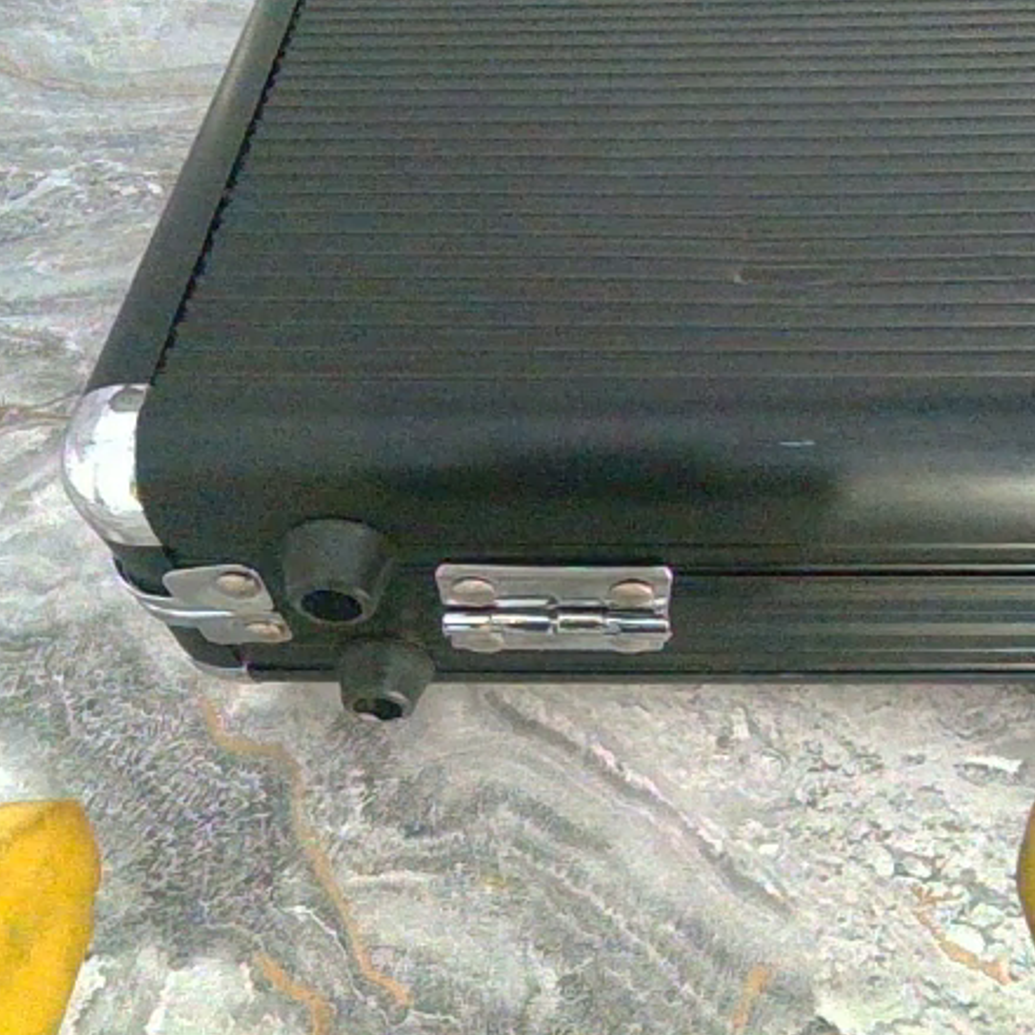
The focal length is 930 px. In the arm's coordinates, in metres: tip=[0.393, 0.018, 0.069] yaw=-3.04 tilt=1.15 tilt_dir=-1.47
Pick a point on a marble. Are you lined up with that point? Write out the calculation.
Marble: pixel (530, 871)
Spot straight below the gripper: (538, 972)
Offset right in the picture ≈ -0.001 m
Offset up in the picture ≈ 0.015 m
Picture right, in the arm's axes = (cos(yaw), sin(yaw)) = (cos(-3.04), sin(-3.04)) = (-0.995, -0.101)
Picture up, in the arm's axes = (-sin(yaw), cos(yaw)) = (0.101, -0.995)
Move = offset right * picture right + offset up * picture up = -0.001 * (-0.995, -0.101) + 0.015 * (0.101, -0.995) = (0.003, -0.015) m
Target = tip + move = (0.393, 0.018) + (0.003, -0.015) = (0.396, 0.003) m
Distance to move = sqrt(0.003^2 + (-0.015)^2) = 0.015 m
Lined up (within 0.02 m)? 0.015 < 0.02, so yes
